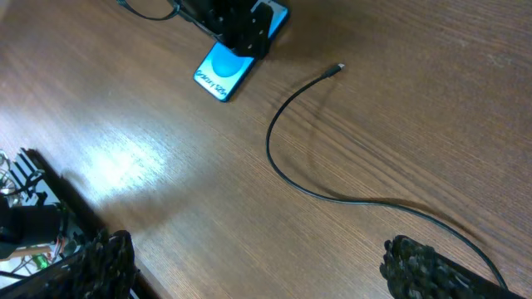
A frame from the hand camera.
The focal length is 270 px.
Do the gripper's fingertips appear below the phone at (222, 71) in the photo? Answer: yes
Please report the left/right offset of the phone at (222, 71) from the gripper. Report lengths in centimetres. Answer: 6.2 cm to the left
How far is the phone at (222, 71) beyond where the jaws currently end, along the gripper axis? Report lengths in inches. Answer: 13.0 in
